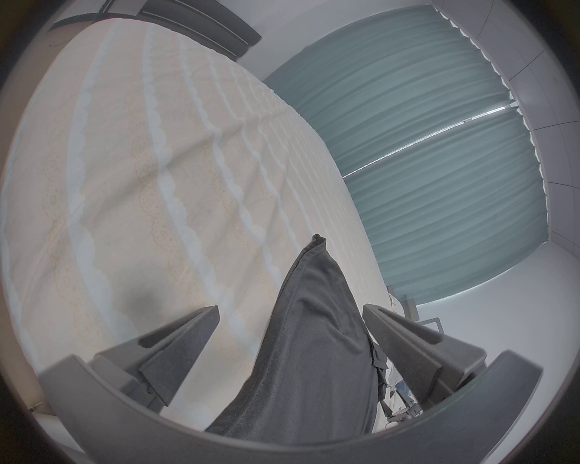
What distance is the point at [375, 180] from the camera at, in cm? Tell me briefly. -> The range from the camera to the point at [375, 180] is 135.8 cm.
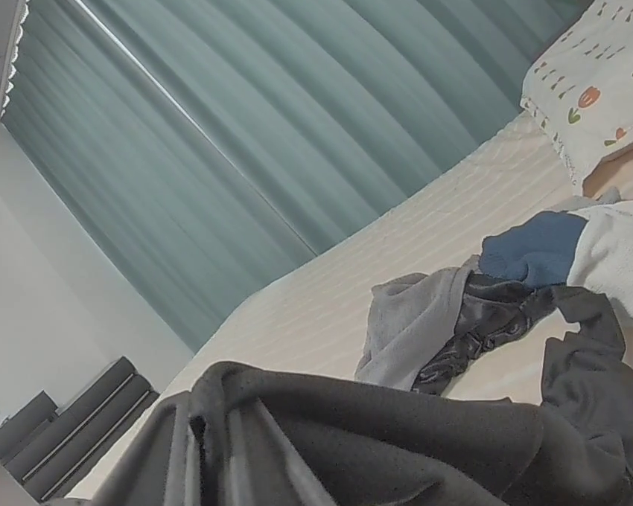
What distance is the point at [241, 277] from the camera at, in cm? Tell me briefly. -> The range from the camera to the point at [241, 277] is 244.6 cm.
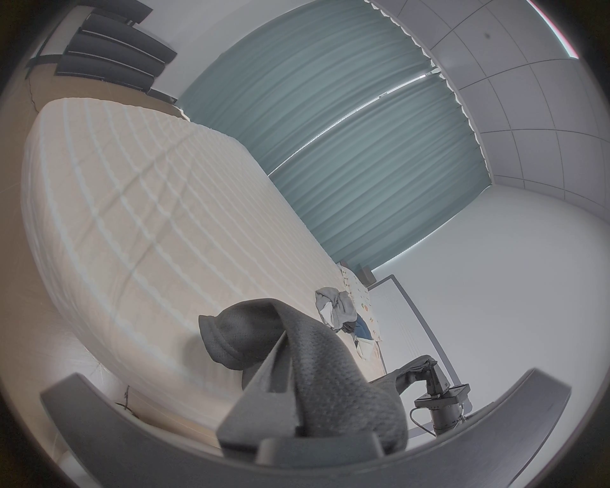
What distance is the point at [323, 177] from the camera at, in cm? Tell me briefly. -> The range from the camera to the point at [323, 177] is 167.4 cm.
